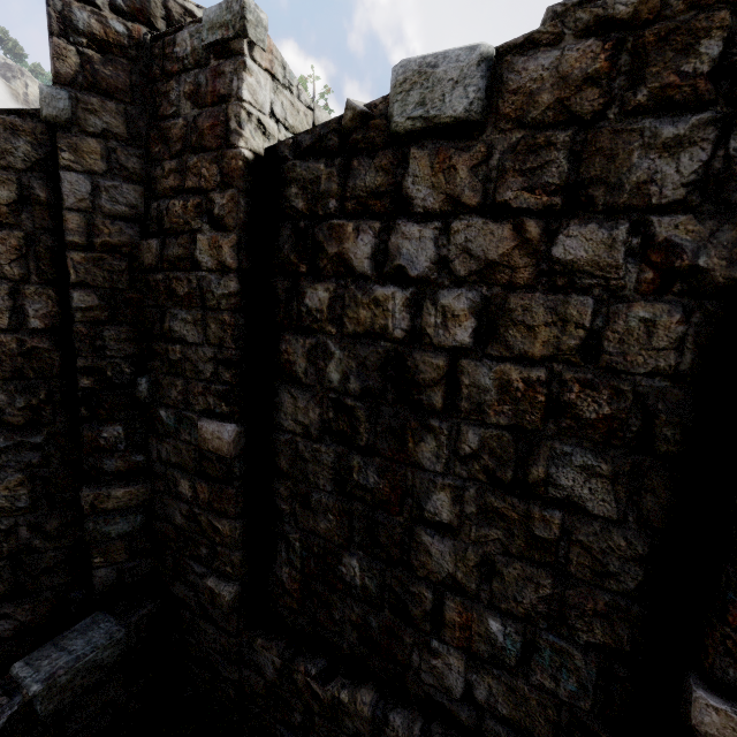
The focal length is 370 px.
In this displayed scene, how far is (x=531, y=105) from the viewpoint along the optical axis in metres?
2.27

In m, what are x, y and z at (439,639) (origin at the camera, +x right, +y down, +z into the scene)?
(0.58, 2.23, 3.03)

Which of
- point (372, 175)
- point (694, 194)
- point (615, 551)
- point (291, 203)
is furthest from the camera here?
point (291, 203)

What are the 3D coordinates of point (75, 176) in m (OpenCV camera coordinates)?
(-2.58, -1.69, 3.25)

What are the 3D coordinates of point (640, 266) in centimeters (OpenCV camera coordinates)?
(156, -58, 212)

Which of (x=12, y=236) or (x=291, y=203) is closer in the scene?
(x=291, y=203)

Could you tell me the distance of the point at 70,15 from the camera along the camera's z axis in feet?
9.93

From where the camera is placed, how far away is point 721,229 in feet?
6.39

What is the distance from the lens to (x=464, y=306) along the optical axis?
257cm

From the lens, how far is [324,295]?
10.1 feet

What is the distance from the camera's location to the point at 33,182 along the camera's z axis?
333cm

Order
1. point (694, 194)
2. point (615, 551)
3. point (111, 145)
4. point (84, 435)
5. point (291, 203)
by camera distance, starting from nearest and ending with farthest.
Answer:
point (694, 194), point (615, 551), point (291, 203), point (111, 145), point (84, 435)

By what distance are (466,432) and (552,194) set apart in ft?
5.42

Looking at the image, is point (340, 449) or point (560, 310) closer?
point (560, 310)

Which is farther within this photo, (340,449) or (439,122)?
(340,449)

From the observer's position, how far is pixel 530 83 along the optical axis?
7.43 ft

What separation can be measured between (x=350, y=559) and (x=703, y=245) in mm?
3366

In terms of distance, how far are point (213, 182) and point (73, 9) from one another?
69.9 inches

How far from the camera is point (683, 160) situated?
1987 millimetres

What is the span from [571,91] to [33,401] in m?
5.14

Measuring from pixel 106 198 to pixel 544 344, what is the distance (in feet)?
12.9

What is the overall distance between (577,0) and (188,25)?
296cm

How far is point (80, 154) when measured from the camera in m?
3.23
